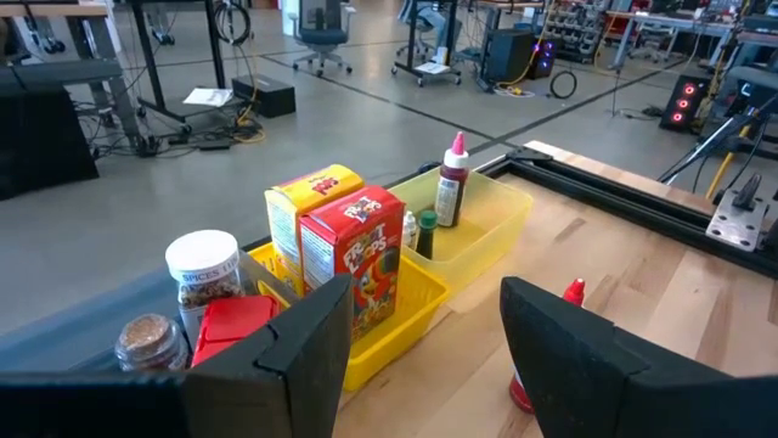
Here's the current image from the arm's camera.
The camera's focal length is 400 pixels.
Which side of the red-capped bottle at (450,196), right or left as the camera sees it, would you poke so that it slides farther from the spice jar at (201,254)?
=> left
Would shifting the red-capped bottle at (450,196) to the left, in the camera's view, reduce its clearance from the spice jar?
=> yes
To touch the red-capped bottle at (450,196), would the camera have to travel farther than the spice jar is from it?
=> yes
